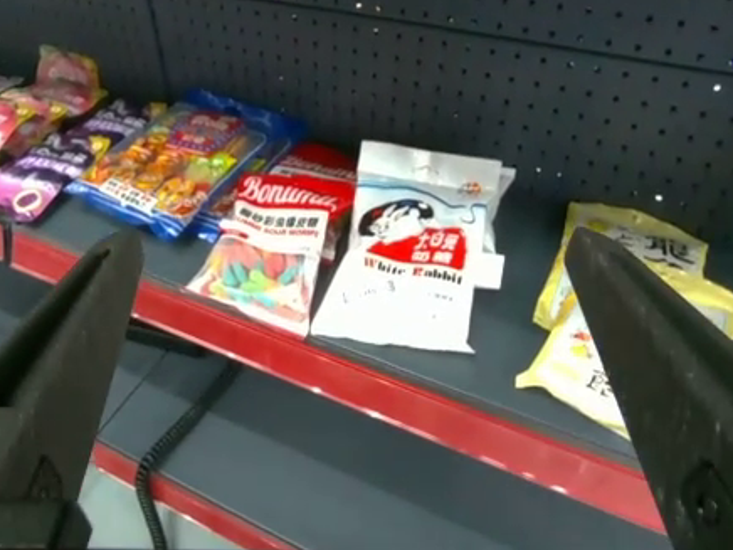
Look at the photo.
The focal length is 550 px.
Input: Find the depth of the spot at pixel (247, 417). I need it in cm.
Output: Roughly 85.9 centimeters from the viewpoint.
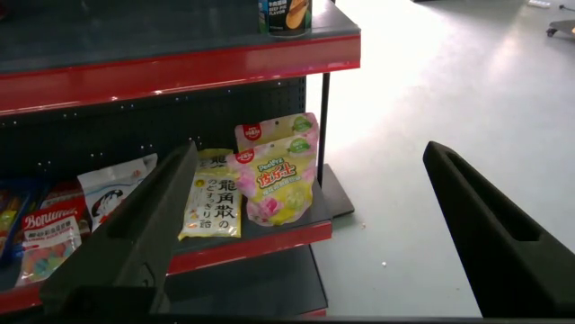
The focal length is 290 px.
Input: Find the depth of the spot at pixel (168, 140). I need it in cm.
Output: Roughly 76.4 centimeters from the viewpoint.
